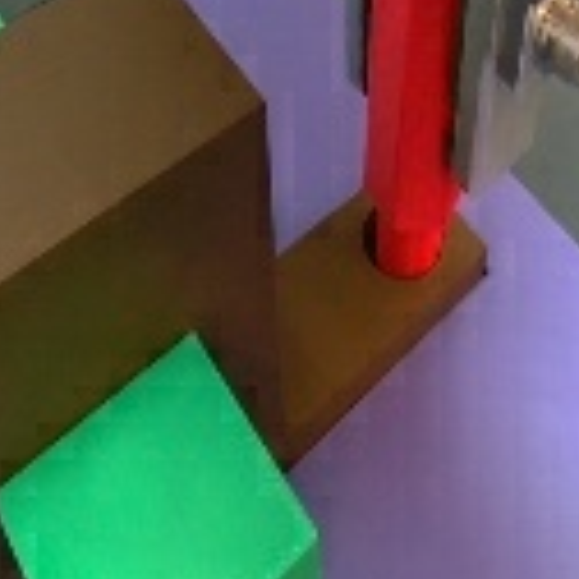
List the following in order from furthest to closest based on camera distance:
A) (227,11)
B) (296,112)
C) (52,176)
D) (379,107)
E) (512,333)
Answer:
1. (227,11)
2. (296,112)
3. (512,333)
4. (379,107)
5. (52,176)

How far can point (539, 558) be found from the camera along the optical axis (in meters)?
0.145

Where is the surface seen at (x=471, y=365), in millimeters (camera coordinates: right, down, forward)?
(43, 13, 167)

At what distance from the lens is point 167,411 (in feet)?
0.333

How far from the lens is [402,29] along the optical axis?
0.129 meters

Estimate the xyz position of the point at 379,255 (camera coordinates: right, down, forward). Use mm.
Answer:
(21, -6, 169)

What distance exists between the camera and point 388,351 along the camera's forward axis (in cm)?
16.4

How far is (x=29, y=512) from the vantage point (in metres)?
0.097

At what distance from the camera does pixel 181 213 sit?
3.69 inches

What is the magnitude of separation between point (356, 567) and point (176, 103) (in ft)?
0.281

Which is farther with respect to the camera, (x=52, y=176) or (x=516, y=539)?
(x=516, y=539)

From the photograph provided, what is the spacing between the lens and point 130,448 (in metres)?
0.100

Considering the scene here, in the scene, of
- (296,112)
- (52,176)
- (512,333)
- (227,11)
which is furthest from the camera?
(227,11)

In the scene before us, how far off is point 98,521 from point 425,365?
0.299ft

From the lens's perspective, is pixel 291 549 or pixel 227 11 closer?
pixel 291 549

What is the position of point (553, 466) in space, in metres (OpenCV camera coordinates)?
(0.058, 0.029, 0.154)

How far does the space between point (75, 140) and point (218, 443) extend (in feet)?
0.113

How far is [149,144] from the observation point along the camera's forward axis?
3.57 inches

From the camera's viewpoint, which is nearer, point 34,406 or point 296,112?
point 34,406

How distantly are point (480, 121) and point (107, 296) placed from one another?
2.73 inches

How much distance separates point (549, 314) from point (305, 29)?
102 mm

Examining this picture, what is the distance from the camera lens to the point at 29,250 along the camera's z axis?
0.275 ft
